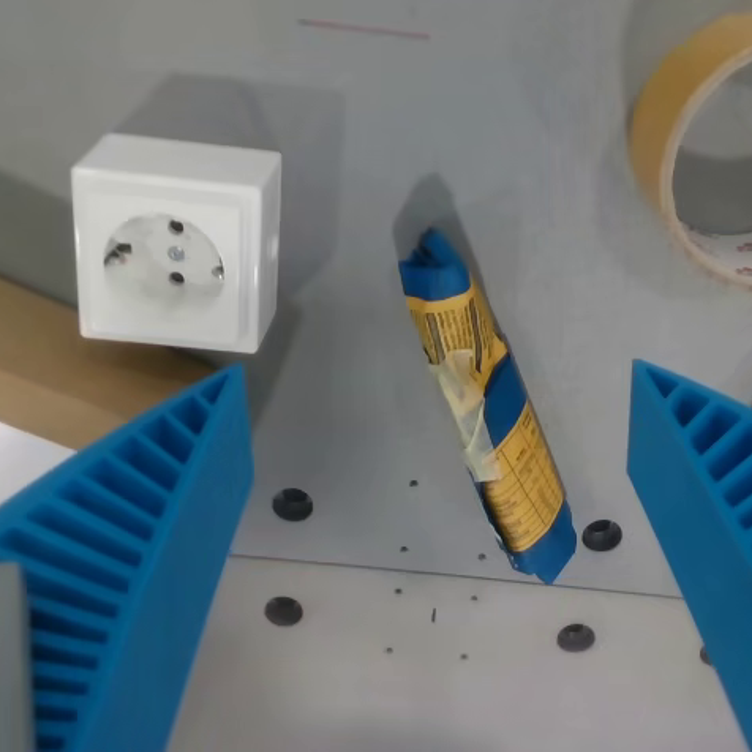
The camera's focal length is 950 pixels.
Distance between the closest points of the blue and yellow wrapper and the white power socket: 45 mm
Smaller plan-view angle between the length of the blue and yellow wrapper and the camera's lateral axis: 68°
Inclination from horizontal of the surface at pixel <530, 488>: 47°
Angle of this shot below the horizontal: 63°
